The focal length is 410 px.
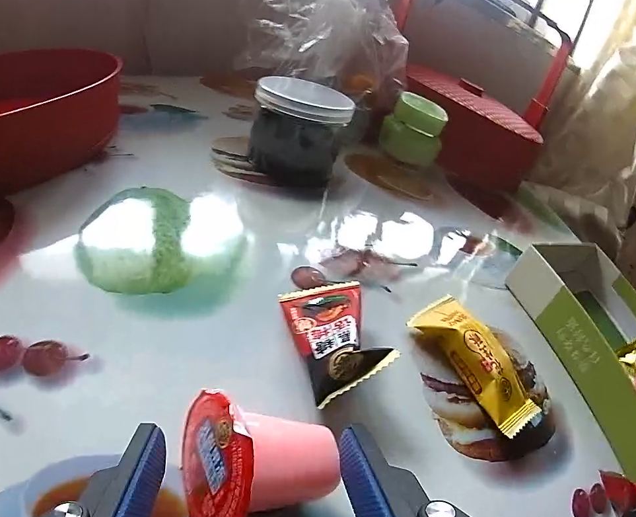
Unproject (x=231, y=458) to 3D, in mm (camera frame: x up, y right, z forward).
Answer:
(-50, -21, 91)

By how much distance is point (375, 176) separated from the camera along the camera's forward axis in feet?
1.108

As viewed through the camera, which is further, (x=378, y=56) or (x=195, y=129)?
(x=378, y=56)

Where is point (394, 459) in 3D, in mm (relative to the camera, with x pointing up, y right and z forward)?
(-78, 33, 146)

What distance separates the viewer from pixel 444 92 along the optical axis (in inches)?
15.38

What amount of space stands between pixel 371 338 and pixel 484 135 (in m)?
0.299

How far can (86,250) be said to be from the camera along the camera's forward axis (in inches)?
7.09

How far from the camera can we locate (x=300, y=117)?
0.260 metres

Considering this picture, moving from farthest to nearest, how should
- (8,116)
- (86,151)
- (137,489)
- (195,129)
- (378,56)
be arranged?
(378,56)
(195,129)
(86,151)
(8,116)
(137,489)

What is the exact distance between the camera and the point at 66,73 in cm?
30.4

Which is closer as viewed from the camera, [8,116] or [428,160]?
[8,116]

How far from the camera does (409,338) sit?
201 millimetres

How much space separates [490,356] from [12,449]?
0.208m

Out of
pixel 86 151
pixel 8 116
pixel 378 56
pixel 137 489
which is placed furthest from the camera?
pixel 378 56

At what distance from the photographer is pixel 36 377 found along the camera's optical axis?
0.123 m

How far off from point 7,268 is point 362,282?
18.7cm

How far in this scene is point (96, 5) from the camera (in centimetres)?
36.1

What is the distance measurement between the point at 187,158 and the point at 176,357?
17.2 centimetres

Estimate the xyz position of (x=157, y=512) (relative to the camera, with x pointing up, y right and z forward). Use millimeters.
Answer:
(-80, -49, 103)

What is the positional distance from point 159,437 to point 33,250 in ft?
0.443

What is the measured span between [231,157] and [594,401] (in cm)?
30.3

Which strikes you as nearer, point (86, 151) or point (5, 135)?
point (5, 135)

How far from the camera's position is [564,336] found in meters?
0.229
